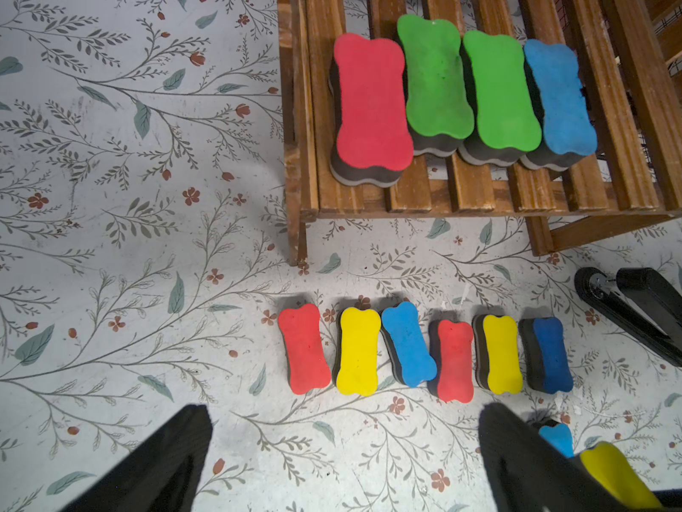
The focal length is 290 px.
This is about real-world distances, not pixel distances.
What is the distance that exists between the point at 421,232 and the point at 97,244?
1.036 feet

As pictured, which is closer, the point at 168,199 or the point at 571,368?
the point at 168,199

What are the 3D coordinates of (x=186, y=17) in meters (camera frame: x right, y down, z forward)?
(-0.174, -0.250, 0.320)

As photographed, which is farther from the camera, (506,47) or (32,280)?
(32,280)

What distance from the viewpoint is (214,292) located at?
0.267m

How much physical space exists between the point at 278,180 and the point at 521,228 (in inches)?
11.42

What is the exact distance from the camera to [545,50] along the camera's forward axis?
0.567ft

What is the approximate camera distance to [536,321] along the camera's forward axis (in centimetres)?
30.1

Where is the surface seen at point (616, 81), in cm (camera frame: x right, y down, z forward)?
(19.8, -11.7, 20.7)

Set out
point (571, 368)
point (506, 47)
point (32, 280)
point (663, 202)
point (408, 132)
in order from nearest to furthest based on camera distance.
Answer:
point (408, 132), point (506, 47), point (663, 202), point (32, 280), point (571, 368)

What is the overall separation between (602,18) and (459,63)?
16.3cm

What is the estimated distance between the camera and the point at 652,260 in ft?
1.231

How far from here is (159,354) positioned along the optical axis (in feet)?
0.814

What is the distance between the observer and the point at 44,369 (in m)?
0.231

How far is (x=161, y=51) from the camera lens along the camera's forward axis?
0.306 metres

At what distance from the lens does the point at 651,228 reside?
0.386 metres

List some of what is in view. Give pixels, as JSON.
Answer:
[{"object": "stapler", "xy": [648, 315]}]

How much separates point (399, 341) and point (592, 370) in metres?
0.240
